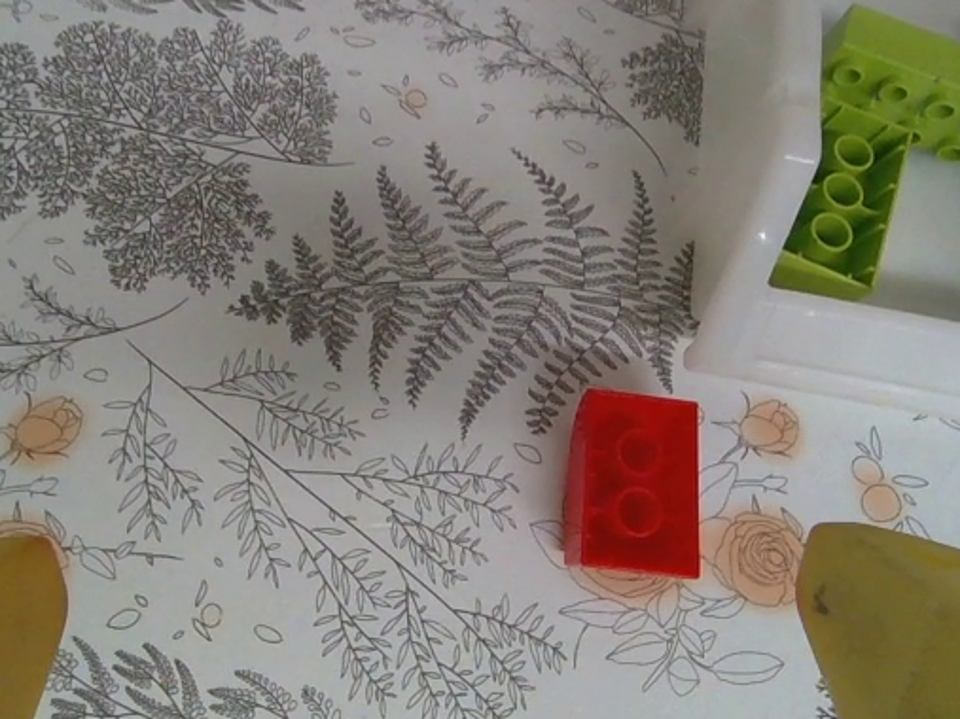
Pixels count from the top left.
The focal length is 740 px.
1. Were the lime green bricks moved across to the gripper's other side, would it appear left of the gripper in the image?
yes
2. Scanning the image from right to left, is the lime green bricks passed before the red two-stud brick near (631, 481)?
yes
3. With y pointing up, when moving the mouse from the lime green bricks to the red two-stud brick near (631, 481), is the vertical offset negative or positive?
negative
